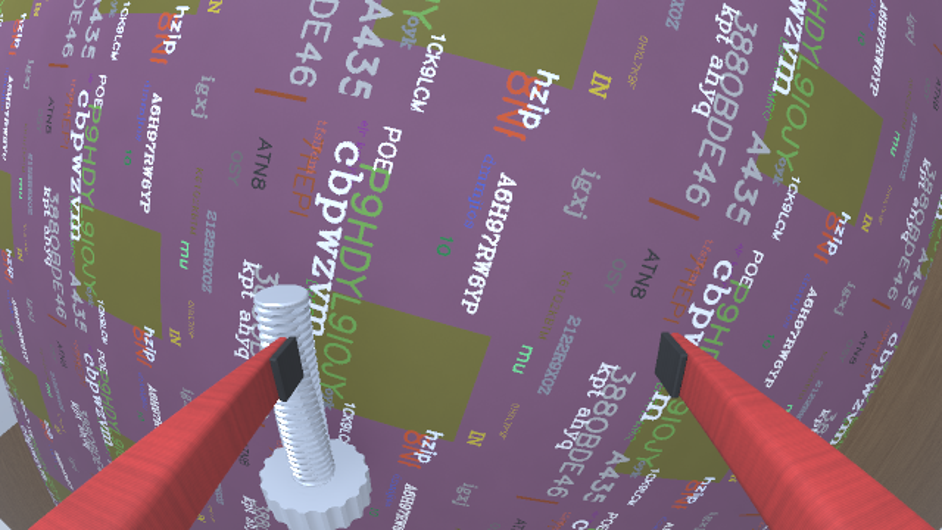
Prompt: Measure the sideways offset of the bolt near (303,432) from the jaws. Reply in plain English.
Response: Approximately 6.4 cm to the left.

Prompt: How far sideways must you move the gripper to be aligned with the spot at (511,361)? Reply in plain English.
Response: Roughly 1.3 cm to the right for the spot at (511,361).

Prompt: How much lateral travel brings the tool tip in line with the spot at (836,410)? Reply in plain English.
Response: Should be 20.8 cm to the right.

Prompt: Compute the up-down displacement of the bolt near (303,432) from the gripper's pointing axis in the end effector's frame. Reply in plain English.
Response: 4.0 cm down in the tool frame.

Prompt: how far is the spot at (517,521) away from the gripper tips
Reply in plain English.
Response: 13.4 cm in a straight line.

